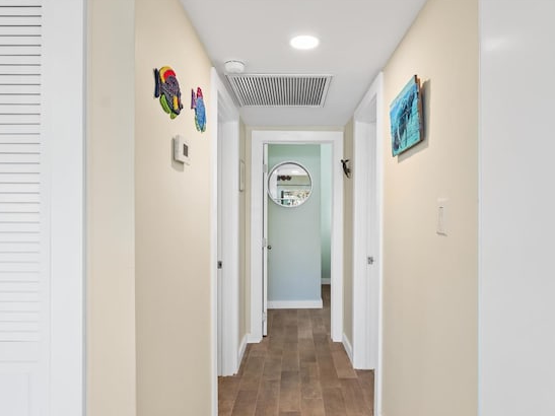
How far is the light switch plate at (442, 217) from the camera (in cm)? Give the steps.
Edges: (442, 198), (442, 236)
True size ≈ 14.0 cm
Apparent size = 236 - 198 = 38 px
Focal length ≈ 370 px
Depth = focal length × true size / apparent size = 370 × 14.0 / 38 = 136.3 cm
